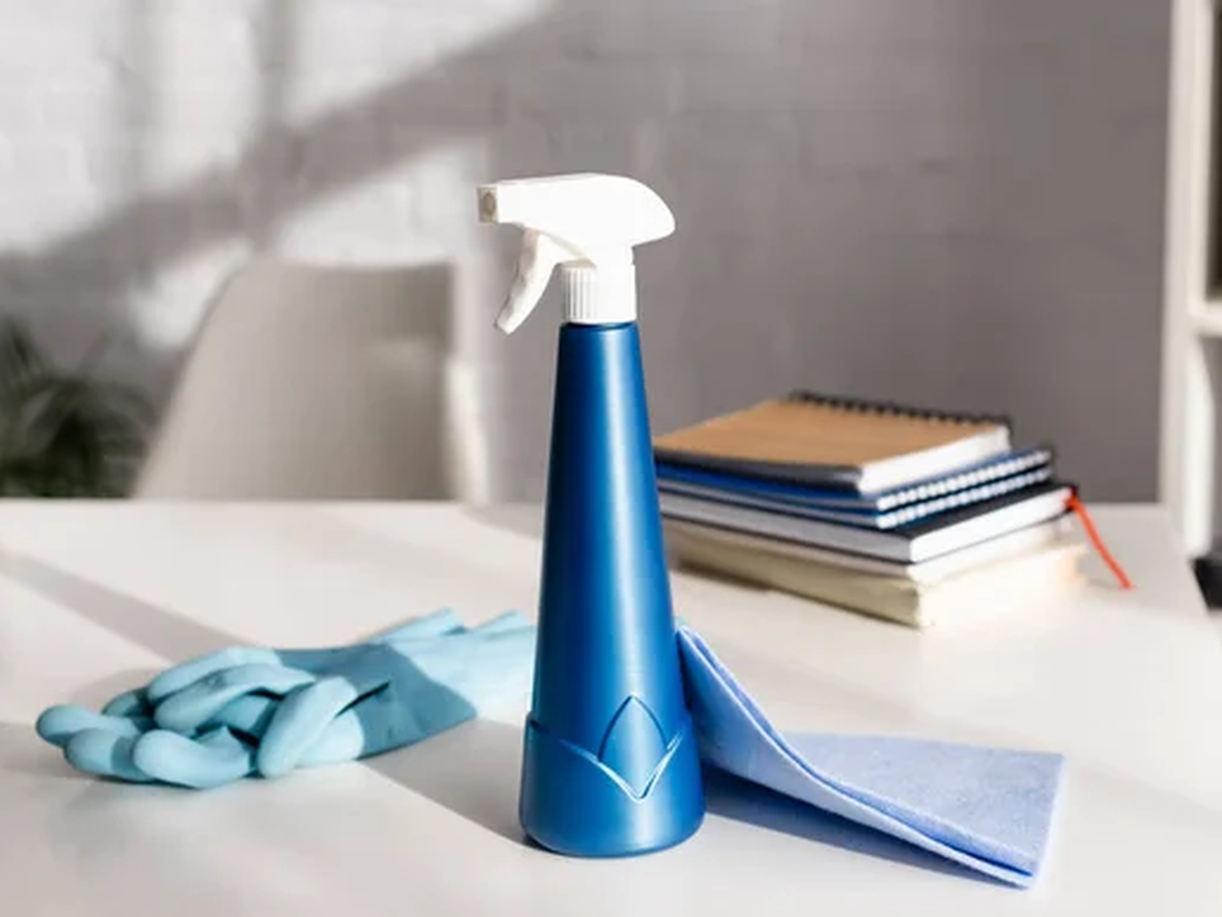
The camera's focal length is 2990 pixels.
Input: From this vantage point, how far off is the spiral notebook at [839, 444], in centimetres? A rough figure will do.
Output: 159 cm
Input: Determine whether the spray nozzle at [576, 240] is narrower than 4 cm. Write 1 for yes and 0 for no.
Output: 0
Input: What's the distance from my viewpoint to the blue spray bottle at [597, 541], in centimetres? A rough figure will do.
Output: 121 cm
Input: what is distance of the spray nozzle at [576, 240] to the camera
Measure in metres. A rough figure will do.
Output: 1.18 m
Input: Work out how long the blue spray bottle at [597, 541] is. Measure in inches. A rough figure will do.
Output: 11 in
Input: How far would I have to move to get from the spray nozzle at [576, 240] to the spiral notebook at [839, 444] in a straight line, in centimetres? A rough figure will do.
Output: 44 cm
